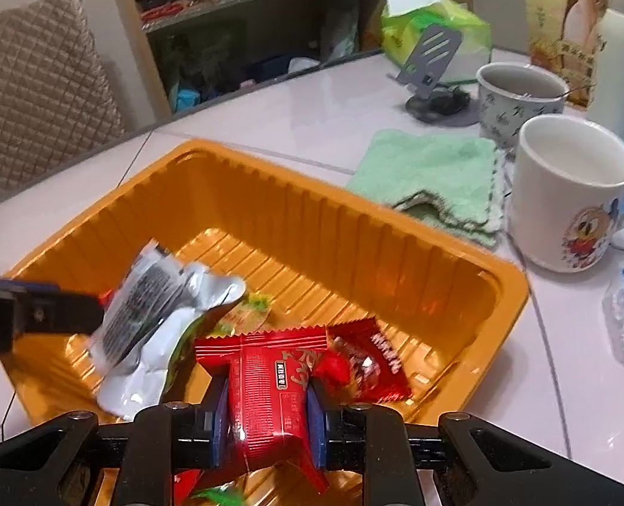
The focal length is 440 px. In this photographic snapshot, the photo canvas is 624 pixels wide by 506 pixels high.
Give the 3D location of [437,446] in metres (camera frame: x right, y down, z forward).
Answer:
(0.027, 0.040, 0.084)

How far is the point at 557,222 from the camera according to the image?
0.249 m

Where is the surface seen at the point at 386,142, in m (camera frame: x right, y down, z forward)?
(0.067, -0.098, 0.383)

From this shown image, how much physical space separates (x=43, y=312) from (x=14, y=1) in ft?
4.079

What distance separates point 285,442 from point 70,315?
10.5 cm

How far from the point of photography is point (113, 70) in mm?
1152

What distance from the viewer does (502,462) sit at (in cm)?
7.5

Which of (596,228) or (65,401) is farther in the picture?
(596,228)

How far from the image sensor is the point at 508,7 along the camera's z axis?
0.973 metres

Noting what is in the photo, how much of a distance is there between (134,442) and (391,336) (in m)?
0.209

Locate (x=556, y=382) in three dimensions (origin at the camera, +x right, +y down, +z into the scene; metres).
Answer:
(0.148, 0.074, 0.228)

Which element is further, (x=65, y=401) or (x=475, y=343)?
(x=65, y=401)

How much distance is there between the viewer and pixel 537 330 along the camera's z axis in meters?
0.256

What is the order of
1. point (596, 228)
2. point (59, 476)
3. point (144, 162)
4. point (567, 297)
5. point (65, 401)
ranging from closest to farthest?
point (59, 476)
point (65, 401)
point (596, 228)
point (567, 297)
point (144, 162)

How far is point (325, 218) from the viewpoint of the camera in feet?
0.894

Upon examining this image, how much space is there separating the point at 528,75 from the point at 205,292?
0.357 metres

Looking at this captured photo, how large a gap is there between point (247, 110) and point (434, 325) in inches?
14.75

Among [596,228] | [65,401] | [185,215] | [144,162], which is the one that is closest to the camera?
[65,401]

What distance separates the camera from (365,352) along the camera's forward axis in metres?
0.240

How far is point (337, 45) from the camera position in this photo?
1151mm

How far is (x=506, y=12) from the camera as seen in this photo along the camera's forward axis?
0.987 meters

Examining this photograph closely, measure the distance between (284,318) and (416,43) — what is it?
1.099 ft

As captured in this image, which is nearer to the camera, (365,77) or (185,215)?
(185,215)
